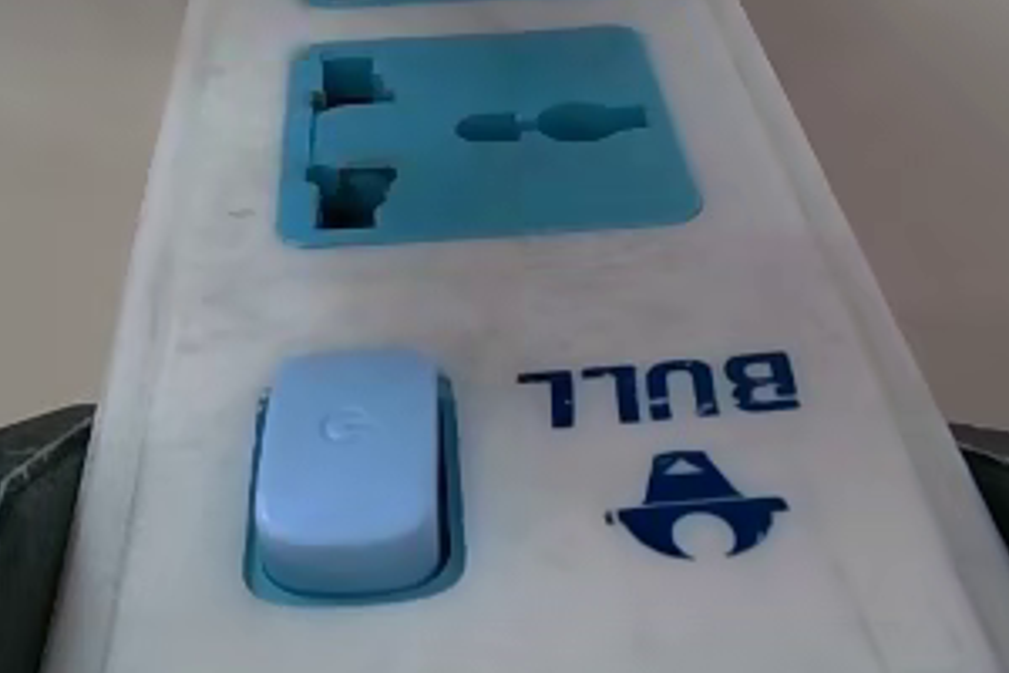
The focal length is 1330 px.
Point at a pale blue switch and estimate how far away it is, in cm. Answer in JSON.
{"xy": [344, 489], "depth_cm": 7.4}
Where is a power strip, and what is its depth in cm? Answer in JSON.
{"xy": [586, 651], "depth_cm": 6.9}
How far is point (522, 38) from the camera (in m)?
0.121
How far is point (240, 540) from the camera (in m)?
0.076
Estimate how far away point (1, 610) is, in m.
0.070
